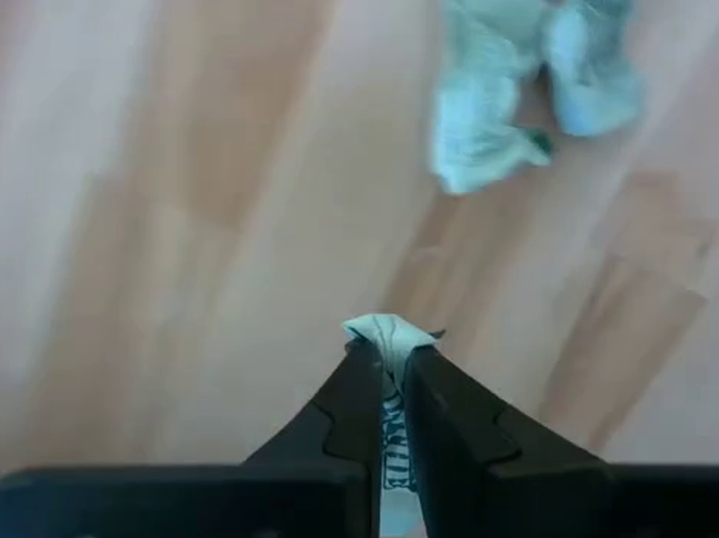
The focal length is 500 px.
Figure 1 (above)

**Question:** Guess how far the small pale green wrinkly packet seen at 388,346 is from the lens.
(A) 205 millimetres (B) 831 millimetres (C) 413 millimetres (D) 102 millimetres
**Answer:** (D)

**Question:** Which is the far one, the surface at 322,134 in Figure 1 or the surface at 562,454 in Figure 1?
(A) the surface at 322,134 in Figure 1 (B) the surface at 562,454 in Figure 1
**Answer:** (A)

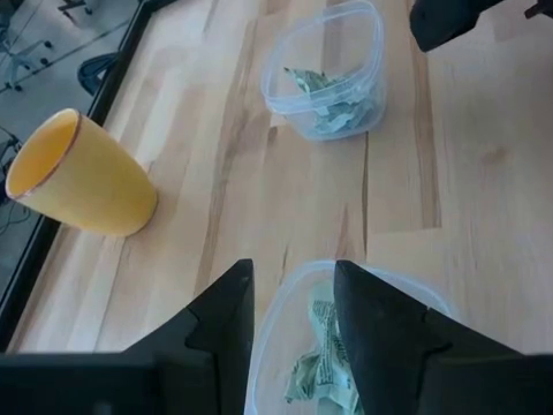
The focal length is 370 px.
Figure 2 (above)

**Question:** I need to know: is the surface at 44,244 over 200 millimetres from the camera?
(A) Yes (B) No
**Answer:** (A)

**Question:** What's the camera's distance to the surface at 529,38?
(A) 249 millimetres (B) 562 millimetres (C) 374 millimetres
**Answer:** (A)

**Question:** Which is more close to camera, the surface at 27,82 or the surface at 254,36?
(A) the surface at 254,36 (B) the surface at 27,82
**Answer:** (A)

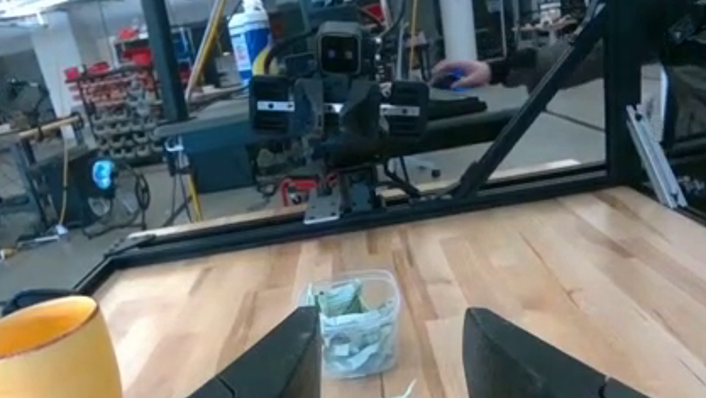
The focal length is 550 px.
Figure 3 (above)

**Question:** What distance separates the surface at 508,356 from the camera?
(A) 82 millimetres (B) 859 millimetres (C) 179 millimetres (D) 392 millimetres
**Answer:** (A)

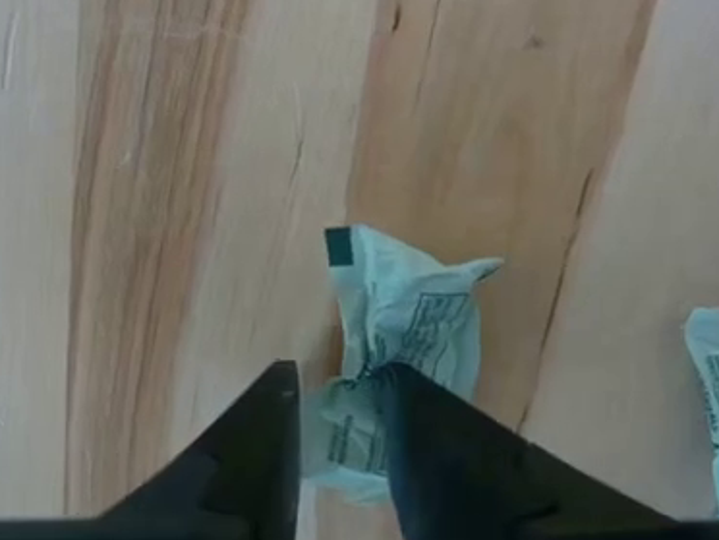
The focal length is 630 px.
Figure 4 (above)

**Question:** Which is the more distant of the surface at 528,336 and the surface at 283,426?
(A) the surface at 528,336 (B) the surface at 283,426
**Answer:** (A)

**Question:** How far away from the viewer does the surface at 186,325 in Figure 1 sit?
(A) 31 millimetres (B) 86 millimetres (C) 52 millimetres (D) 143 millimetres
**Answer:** (D)

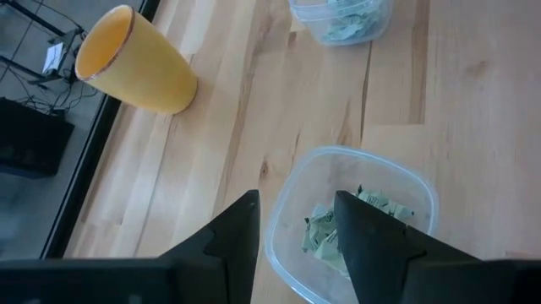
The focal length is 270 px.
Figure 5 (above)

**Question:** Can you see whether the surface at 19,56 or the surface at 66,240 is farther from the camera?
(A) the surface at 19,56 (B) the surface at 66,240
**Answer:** (A)

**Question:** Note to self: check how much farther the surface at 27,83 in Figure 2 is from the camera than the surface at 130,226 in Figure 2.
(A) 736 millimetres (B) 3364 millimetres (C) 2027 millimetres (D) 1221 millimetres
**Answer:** (B)

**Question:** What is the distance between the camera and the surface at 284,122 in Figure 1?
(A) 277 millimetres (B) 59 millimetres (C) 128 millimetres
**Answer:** (C)

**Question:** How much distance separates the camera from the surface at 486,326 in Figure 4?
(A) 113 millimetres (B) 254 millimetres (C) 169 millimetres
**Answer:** (A)

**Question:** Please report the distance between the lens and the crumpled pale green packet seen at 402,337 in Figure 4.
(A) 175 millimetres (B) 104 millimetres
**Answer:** (B)

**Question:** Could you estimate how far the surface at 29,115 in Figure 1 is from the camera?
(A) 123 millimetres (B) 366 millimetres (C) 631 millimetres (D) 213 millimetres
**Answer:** (A)

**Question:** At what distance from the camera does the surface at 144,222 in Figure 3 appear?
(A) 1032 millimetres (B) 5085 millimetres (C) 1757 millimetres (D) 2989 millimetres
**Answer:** (D)

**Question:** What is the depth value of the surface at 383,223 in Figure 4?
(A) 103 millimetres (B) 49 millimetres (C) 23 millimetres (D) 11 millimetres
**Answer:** (A)

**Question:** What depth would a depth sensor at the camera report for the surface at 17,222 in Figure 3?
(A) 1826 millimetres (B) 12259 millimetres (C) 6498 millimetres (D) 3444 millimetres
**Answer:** (D)

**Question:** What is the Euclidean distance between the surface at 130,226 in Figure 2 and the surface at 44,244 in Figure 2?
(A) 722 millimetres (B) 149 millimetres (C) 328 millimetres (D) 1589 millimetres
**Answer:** (B)

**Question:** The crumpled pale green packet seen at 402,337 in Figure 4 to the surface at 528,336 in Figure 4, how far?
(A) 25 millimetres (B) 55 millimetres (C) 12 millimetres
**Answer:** (A)

